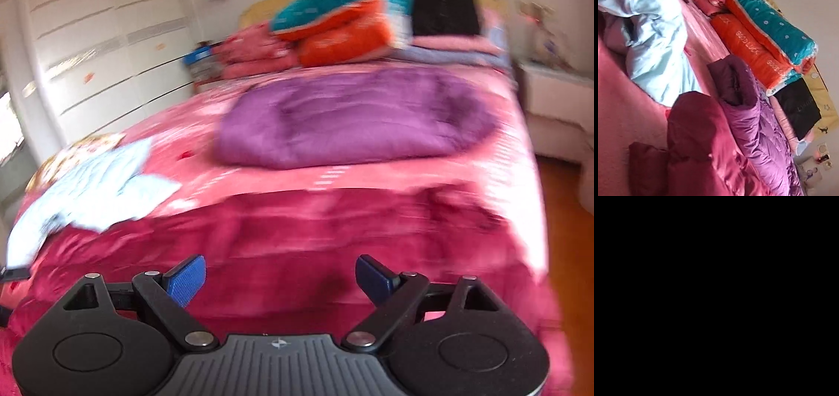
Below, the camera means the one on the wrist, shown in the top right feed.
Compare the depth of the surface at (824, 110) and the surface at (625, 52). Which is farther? That's the surface at (824, 110).
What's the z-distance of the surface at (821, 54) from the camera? It's about 180.6 centimeters away.
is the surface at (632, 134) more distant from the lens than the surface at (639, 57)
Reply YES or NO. NO.
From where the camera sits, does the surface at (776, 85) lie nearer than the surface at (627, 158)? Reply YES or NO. NO.
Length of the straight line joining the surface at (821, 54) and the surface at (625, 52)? It's about 187.8 centimeters.
